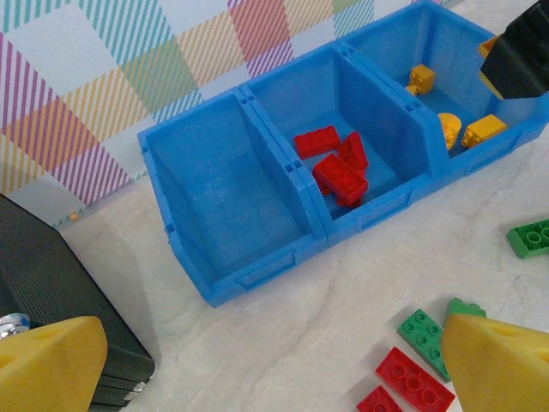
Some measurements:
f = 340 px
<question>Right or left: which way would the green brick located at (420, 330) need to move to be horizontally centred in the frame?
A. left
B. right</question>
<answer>A. left</answer>
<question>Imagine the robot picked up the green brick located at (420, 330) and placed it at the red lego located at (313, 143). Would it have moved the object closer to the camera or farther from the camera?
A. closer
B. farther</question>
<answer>B. farther</answer>
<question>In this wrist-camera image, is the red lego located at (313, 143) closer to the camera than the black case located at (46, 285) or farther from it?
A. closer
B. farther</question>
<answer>B. farther</answer>
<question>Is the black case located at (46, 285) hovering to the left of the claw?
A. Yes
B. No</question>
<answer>A. Yes</answer>
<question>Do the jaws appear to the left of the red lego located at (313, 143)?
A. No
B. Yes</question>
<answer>B. Yes</answer>
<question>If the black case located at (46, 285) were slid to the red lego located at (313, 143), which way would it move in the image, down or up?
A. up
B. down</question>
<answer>A. up</answer>
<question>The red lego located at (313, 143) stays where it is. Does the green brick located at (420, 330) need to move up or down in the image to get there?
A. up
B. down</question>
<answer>A. up</answer>
